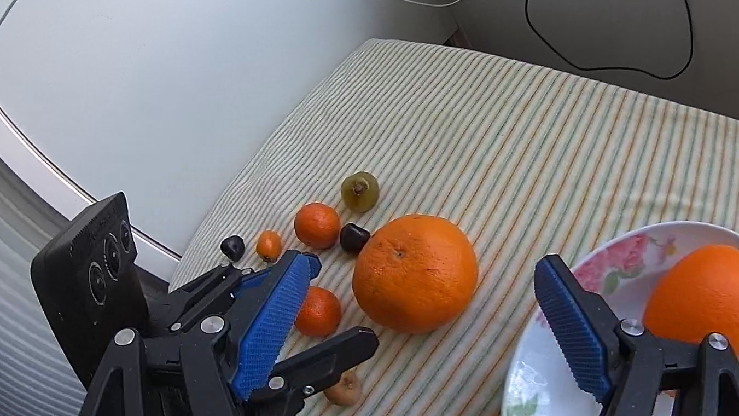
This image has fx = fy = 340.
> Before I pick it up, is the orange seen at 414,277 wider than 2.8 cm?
Yes.
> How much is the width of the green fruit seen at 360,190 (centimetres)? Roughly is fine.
About 3 cm across.
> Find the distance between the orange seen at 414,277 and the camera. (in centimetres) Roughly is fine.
Depth: 17 cm.
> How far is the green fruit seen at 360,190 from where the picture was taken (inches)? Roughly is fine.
I'd say 10 in.
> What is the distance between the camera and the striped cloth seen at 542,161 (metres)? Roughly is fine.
Close to 0.24 m.
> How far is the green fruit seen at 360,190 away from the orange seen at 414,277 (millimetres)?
111 mm
